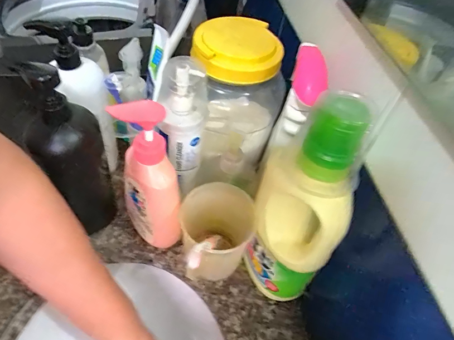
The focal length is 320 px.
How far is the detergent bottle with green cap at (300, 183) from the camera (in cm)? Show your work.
Endpoints: (329, 91), (287, 301)
True size ≈ 22.8 cm
Size in the image = √((329 − 287)² + (301 − 91)²) = 214 px
Depth = focal length × true size ÷ size in the image = 320 × 22.8 ÷ 214 = 34.1 cm
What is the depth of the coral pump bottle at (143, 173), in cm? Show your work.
Endpoints: (134, 101), (164, 248)
True size ≈ 18.3 cm
Size in the image = √((164 − 134)² + (248 − 101)²) = 150 px
Depth = focal length × true size ÷ size in the image = 320 × 18.3 ÷ 150 = 39.0 cm
